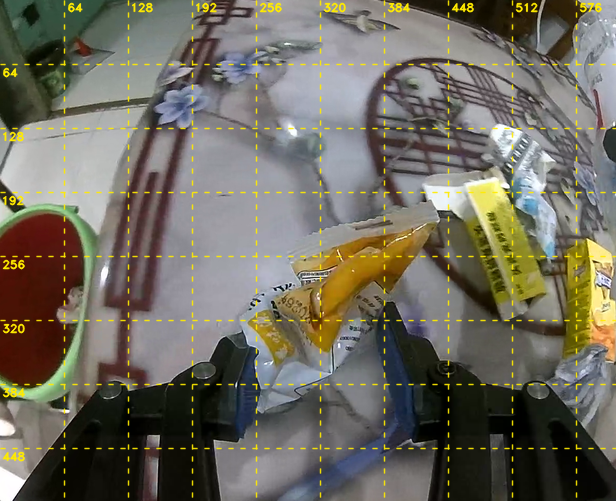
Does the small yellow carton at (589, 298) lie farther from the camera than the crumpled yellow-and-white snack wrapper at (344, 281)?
Yes
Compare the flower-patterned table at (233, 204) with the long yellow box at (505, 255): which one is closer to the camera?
The long yellow box
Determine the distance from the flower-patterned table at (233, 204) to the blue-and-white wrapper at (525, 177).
About 0.282 m
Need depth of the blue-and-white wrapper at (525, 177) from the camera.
About 0.263 m
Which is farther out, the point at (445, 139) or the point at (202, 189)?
The point at (445, 139)
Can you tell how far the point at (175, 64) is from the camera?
About 0.316 m
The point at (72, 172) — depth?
About 1.041 m
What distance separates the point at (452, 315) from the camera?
About 0.238 m
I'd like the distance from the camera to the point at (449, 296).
About 0.244 m
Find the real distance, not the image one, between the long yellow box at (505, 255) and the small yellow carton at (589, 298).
About 0.133 m
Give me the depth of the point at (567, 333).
About 0.235 m
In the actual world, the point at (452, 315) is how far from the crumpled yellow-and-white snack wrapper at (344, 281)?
About 0.182 m
